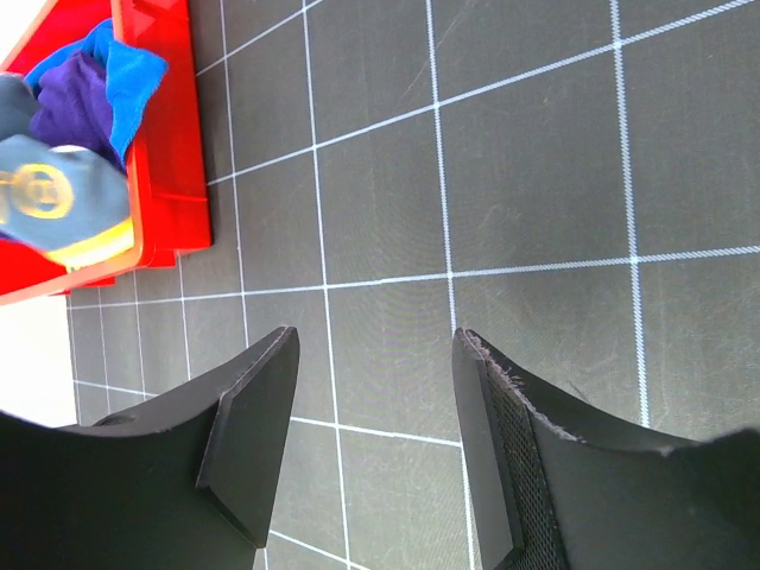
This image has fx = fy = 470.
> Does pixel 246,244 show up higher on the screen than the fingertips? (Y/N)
Y.
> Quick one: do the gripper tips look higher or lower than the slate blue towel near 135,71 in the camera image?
Lower.
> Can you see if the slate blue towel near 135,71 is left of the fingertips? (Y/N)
Y.
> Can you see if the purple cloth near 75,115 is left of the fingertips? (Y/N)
Y.
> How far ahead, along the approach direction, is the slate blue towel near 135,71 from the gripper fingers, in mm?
Around 277 millimeters.
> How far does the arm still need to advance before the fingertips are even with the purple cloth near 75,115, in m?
Around 0.284 meters.
